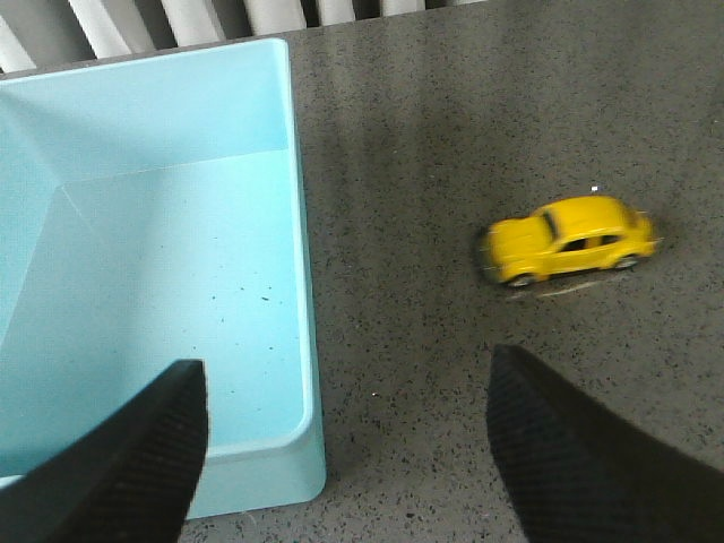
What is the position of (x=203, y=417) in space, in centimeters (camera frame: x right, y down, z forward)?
(-3.1, 3.3, 10.7)

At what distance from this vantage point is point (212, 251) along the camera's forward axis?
1.410ft

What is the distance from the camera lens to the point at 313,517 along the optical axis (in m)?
0.302

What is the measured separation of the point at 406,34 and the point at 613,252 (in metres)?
0.357

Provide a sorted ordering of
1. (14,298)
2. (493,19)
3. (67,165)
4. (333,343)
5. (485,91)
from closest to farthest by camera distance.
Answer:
(333,343), (14,298), (67,165), (485,91), (493,19)

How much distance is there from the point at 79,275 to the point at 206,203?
4.36 inches

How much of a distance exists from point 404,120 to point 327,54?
14.4 centimetres

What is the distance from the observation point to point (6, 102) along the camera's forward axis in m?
0.437

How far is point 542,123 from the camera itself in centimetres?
48.6

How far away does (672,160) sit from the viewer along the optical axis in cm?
44.0

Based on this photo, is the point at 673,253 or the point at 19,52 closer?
the point at 673,253

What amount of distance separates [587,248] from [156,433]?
326 mm

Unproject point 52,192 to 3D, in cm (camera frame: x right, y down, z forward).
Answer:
(-27.4, -4.7, 49.4)

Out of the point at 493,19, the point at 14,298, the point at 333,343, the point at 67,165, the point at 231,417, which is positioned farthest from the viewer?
the point at 493,19

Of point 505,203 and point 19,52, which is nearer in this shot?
point 505,203

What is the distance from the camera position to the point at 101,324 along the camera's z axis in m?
0.398

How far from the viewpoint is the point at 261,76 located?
1.457ft

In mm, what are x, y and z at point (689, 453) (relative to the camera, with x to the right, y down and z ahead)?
(176, 111, 301)

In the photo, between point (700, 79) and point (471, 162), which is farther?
point (700, 79)

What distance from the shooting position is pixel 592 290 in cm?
37.6

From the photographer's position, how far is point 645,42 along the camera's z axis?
1.779ft

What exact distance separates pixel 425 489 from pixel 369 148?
0.290m

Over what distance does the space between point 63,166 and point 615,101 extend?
1.601ft
